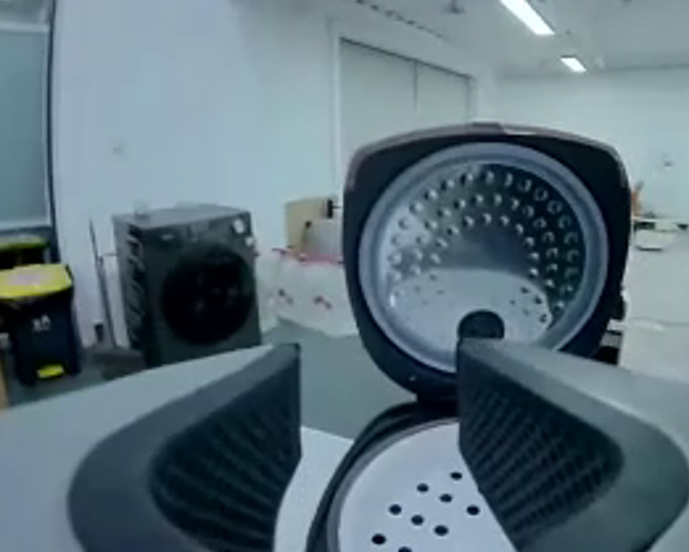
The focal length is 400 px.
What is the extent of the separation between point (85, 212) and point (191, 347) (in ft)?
3.56

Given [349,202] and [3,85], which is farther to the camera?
[3,85]

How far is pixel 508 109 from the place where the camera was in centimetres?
611.9

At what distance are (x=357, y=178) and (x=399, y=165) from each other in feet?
0.12

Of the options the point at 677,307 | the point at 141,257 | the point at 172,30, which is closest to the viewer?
the point at 141,257

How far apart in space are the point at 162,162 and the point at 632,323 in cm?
363.7

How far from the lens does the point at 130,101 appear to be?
2.19m

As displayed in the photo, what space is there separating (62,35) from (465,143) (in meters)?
2.59

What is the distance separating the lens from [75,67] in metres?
1.89

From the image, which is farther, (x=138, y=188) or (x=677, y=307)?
(x=677, y=307)

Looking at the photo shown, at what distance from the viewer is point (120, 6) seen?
1.92 m

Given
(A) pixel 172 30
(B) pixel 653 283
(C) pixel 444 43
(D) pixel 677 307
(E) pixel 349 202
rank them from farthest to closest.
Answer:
(C) pixel 444 43, (B) pixel 653 283, (D) pixel 677 307, (A) pixel 172 30, (E) pixel 349 202

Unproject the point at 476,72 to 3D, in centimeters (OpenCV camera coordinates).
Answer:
(208.0, -309.6, 540.2)

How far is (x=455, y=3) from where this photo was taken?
246.9cm

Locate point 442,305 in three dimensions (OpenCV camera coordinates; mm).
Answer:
(93, 30, 386)

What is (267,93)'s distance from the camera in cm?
290.5

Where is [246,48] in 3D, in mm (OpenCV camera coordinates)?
(-783, -1686, 2648)

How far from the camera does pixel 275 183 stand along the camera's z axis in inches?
125.39

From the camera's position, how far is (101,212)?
2268mm

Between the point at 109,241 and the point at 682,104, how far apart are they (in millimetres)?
7140

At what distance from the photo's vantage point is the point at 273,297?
291.5 centimetres

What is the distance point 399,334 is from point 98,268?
194.3 centimetres

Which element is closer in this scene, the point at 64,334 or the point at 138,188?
the point at 64,334
